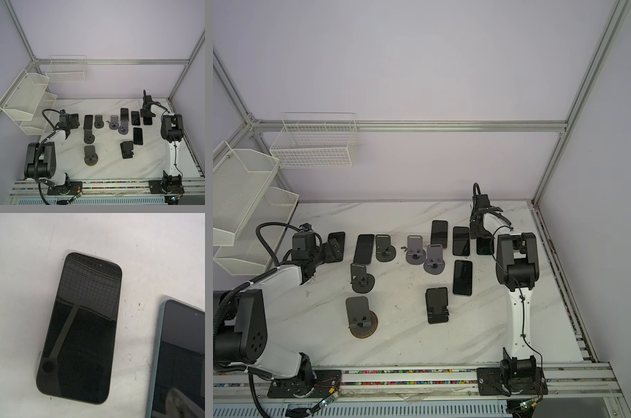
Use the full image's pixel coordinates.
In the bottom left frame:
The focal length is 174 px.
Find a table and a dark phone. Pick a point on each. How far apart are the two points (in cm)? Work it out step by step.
Table: pixel (137, 336), depth ~ 20.4 cm
Dark phone: pixel (79, 331), depth ~ 18.7 cm
Difference in the image plane ~ 6.9 cm
Depth difference = 20.4 - 18.7 = 1.7 cm
Total distance = sqrt(difference in the image plane**2 + depth difference**2) = sqrt(6.9**2 + 1.7**2) = 7.1 cm
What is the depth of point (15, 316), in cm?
18.4
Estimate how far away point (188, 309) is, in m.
0.22
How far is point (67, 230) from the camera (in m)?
0.23
